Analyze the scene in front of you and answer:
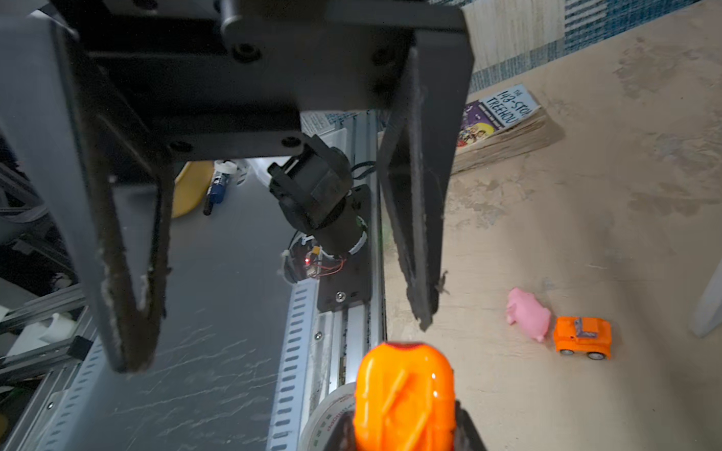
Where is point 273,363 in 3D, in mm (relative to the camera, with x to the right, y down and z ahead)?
(-102, 155, 424)

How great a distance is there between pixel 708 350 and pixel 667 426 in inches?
2.67

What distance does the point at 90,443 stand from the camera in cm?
48.7

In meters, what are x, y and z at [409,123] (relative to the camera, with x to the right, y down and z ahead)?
(0.016, -0.030, 0.111)

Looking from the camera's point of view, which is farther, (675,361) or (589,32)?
(589,32)

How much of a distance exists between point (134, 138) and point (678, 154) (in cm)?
47.9

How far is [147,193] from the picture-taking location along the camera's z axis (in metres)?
0.13

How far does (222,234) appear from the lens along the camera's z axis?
2.138 ft

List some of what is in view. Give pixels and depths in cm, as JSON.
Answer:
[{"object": "book", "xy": [499, 121], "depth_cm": 46.6}, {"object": "pink pig", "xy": [529, 314], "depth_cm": 29.1}, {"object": "orange car", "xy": [581, 337], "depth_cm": 26.2}]

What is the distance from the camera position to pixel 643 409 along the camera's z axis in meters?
0.23

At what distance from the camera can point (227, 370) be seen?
453 mm

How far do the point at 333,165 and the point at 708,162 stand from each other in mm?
400

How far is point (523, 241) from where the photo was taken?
36.7 cm

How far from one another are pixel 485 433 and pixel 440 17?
0.29 m

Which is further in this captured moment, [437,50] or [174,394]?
[174,394]

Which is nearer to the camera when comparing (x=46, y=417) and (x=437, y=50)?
(x=437, y=50)

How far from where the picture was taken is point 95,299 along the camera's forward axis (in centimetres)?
8.8

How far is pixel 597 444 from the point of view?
235 mm
